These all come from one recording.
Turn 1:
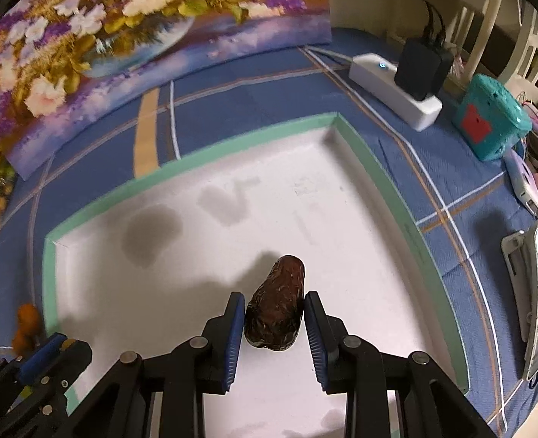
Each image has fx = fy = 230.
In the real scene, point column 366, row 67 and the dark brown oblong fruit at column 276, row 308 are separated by 26.6 cm, point to point.
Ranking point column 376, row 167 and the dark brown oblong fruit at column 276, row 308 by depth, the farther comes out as point column 376, row 167.
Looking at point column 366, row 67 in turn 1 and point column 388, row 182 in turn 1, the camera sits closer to point column 388, row 182 in turn 1.
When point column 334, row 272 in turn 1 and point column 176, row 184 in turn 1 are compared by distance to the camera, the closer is point column 334, row 272 in turn 1.
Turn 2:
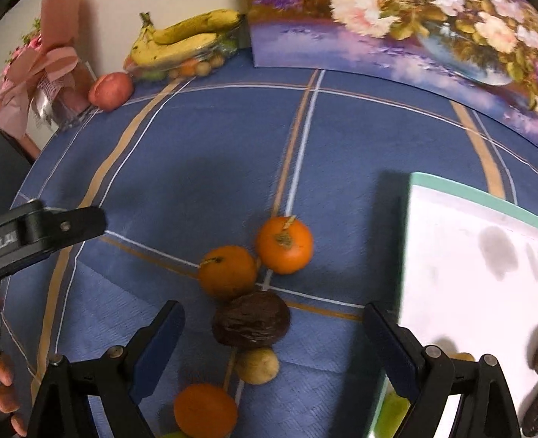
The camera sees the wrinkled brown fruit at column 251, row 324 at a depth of 11.2 cm.
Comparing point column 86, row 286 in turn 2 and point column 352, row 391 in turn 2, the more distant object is point column 86, row 286 in turn 2.
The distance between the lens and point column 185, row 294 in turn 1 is 14.7 cm.
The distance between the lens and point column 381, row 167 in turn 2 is 17.8 cm.
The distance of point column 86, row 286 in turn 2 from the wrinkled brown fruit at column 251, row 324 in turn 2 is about 17.4 cm.
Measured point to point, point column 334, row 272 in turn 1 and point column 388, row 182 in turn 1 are 7.1 cm apart.
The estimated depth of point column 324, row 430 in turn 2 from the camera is 9.7 cm.
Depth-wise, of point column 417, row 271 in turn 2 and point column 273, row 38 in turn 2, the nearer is point column 417, row 271 in turn 2.
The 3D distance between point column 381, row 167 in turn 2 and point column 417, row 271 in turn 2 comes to 9.1 cm.
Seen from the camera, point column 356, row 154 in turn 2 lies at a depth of 18.7 cm.
